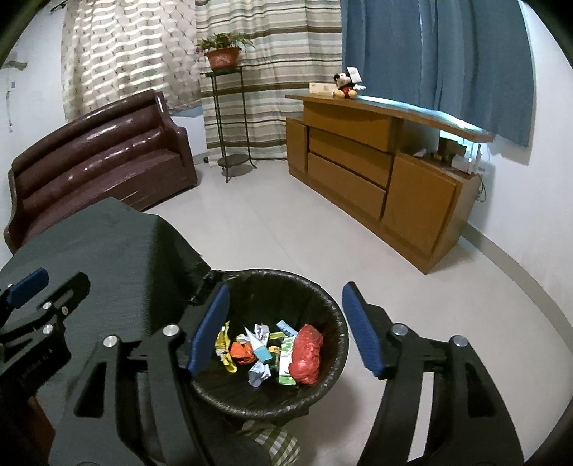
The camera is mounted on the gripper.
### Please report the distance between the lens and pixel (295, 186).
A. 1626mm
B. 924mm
A

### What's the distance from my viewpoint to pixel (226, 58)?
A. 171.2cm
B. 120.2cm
B

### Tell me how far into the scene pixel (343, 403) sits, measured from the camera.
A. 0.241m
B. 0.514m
B

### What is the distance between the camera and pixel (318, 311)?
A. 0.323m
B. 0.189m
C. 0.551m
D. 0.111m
A

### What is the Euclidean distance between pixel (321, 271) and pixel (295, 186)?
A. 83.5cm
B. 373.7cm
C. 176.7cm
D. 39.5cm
A

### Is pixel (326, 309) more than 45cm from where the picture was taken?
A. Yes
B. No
B

